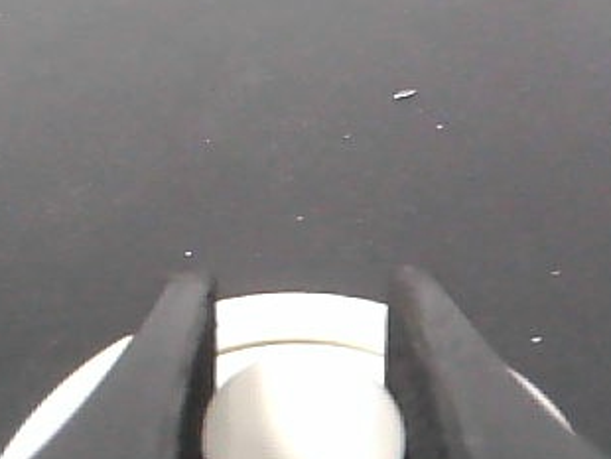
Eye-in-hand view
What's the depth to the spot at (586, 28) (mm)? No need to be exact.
371
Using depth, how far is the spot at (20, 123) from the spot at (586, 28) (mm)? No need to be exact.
218
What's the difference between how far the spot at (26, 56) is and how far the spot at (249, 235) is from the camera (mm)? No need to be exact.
77
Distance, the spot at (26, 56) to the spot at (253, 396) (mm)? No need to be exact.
318
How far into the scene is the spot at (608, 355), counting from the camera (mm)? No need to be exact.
269
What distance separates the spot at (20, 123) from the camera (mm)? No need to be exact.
358
